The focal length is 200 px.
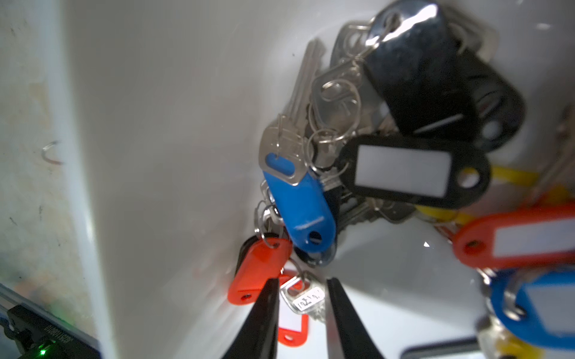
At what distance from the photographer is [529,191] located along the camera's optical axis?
0.223 ft

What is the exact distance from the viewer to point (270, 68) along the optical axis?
83 mm

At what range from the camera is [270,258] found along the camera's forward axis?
0.10m

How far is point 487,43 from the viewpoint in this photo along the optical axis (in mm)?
63

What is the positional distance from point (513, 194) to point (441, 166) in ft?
0.09

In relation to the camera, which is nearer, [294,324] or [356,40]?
[356,40]

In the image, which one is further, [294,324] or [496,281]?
[294,324]

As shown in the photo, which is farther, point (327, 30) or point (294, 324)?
point (294, 324)

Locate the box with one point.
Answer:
(187, 124)

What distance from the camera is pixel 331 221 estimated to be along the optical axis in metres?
0.09

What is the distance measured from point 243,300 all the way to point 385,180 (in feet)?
0.29

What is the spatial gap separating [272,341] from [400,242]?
0.212 feet

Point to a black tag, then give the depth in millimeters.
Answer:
(404, 174), 72 millimeters

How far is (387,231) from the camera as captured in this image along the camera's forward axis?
0.09 m

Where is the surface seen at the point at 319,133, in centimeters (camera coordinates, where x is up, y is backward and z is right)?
(1.6, -8.1, 1.1)

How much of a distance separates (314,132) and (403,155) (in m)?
0.03

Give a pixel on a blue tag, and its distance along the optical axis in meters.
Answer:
[298, 211], 0.089 meters

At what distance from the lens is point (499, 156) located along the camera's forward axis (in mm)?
70

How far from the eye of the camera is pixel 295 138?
85 mm

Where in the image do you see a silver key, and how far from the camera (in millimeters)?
[306, 298], 109 millimeters

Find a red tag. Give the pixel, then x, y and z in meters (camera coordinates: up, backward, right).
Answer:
(258, 270), at (-0.043, -0.099, -0.017)

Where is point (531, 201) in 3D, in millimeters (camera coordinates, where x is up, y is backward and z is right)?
(-8, -66, 78)
